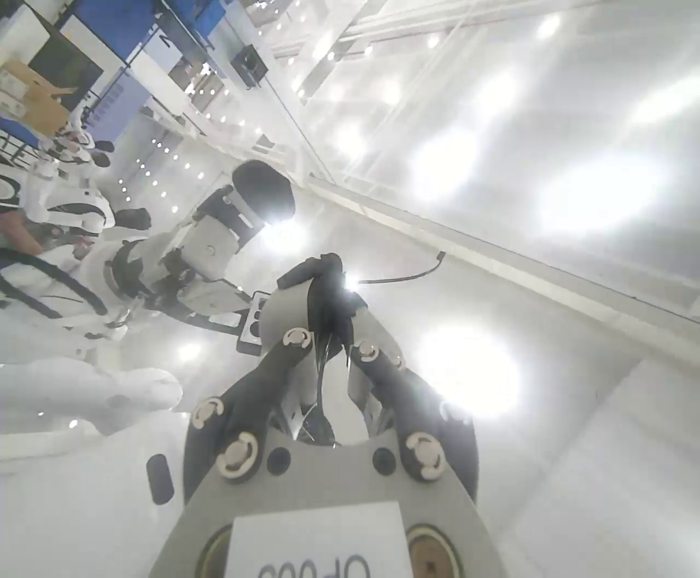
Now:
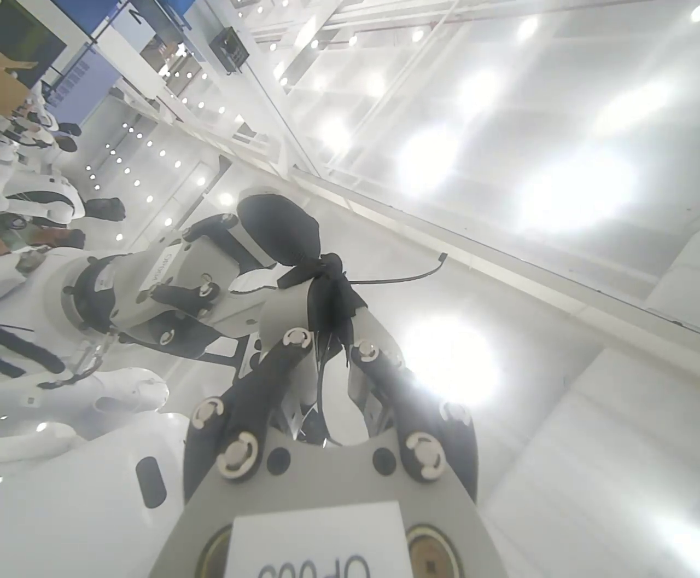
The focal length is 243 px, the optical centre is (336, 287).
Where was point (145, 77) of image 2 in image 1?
[172, 95]
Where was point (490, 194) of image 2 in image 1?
[510, 196]
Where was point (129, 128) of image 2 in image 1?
[157, 143]
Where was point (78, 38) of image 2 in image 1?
[114, 64]
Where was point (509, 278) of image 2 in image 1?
[533, 284]
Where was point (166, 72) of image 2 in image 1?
[191, 90]
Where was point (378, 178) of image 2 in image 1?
[394, 184]
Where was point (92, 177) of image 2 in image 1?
[123, 190]
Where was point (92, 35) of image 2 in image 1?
[126, 60]
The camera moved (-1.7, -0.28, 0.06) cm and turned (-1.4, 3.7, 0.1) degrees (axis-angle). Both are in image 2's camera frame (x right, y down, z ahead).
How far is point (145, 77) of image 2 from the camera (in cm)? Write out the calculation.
Match in image 1: (172, 95)
Lens distortion: small
With the camera's turn undone = (172, 95) rotated by (1.4, -3.7, -0.1) degrees = (144, 76)
Parallax in x = 144 - 145 = -1 px, too small to triangulate
Depth by eye ≈ 527.1 cm
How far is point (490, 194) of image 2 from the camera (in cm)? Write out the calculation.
Match in image 1: (510, 196)
Lens distortion: small
With the camera's turn undone = (510, 196) rotated by (1.4, -3.7, -0.1) degrees = (489, 193)
Parallax in x = 489 - 490 = -1 px, too small to triangulate
Depth by eye ≈ 411.6 cm
